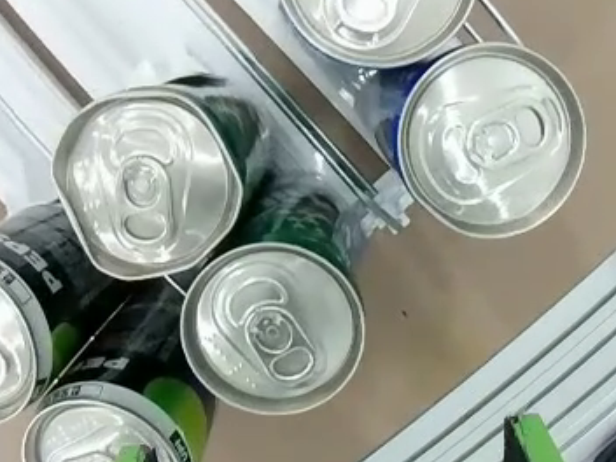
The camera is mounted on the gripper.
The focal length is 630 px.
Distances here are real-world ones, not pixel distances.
spatial distance point (163, 406) to point (119, 170) = 7.2 centimetres
point (375, 240) distance from lens = 31.4 centimetres
camera-to-point (6, 322) distance = 16.8 centimetres
point (268, 135) distance to camera = 28.6 centimetres
point (268, 135)–point (307, 98) distance = 2.5 centimetres
lens-to-point (307, 98) distance = 28.9 centimetres
